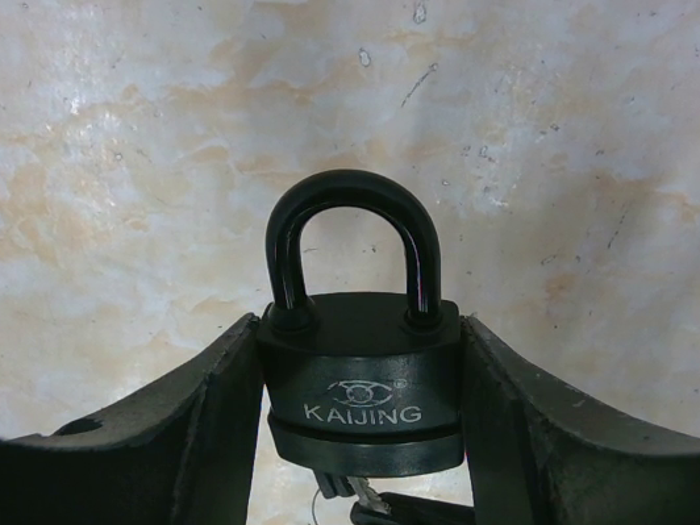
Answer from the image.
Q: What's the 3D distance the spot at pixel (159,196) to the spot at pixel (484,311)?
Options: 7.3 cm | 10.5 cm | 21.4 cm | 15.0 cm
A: 15.0 cm
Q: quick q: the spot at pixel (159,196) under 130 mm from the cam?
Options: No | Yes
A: No
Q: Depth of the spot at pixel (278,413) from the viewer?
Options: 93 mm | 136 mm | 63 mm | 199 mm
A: 136 mm
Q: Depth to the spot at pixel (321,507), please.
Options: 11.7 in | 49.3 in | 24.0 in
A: 11.7 in
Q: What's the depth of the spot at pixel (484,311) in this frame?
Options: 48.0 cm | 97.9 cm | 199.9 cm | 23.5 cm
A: 23.5 cm
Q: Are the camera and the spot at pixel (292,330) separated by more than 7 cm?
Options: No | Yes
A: Yes
